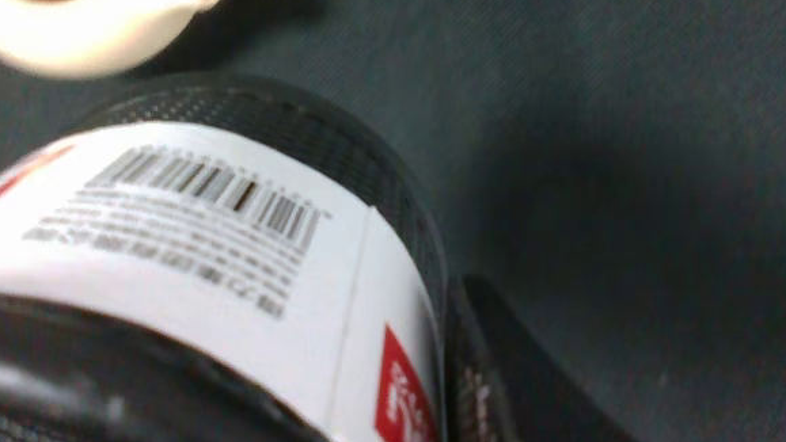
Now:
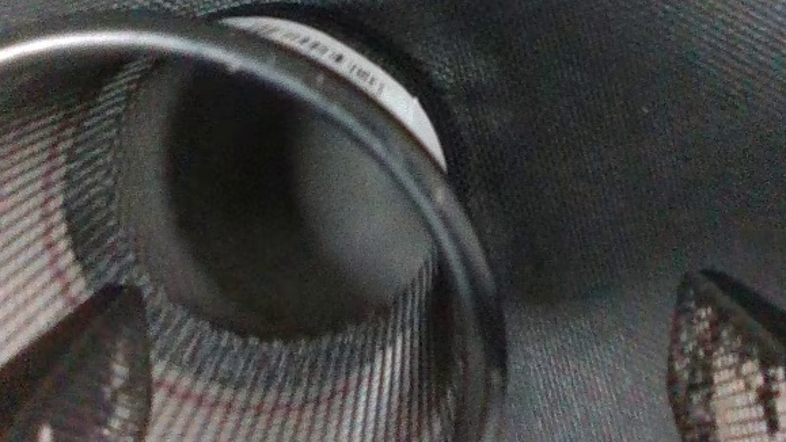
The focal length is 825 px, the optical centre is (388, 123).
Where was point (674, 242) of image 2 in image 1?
[676, 72]
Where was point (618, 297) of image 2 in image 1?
[637, 103]
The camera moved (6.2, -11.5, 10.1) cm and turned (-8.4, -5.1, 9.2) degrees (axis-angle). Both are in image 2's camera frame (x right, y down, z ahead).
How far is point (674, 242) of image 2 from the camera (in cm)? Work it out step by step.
In image 1: (676, 72)
Lens distortion: small
Corrected for the turn = (676, 72) rotated by (8.4, 5.1, -9.2) degrees = (747, -110)
Parallax in y = -110 - 242 = -352 px
Pixels from centre = -110 - 123 = -233 px
Depth = (focal length · move down - pixels from centre · move ahead) / parallax = (825 · (-11.5) - (-233) · 10.1) / (-352) = (-9487.5 - (-2353.3)) / (-352) = -7134.2 / (-352) = 20.3 cm
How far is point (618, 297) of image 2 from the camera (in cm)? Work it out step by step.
In image 1: (637, 103)
Lens distortion: small
Corrected for the turn = (637, 103) rotated by (8.4, 5.1, -9.2) degrees = (708, -70)
Parallax in y = -70 - 297 = -367 px
Pixels from centre = -70 - 123 = -193 px
Depth = (focal length · move down - pixels from centre · move ahead) / parallax = (825 · (-11.5) - (-193) · 10.1) / (-367) = (-9487.5 - (-1949.3)) / (-367) = -7538.2 / (-367) = 20.5 cm
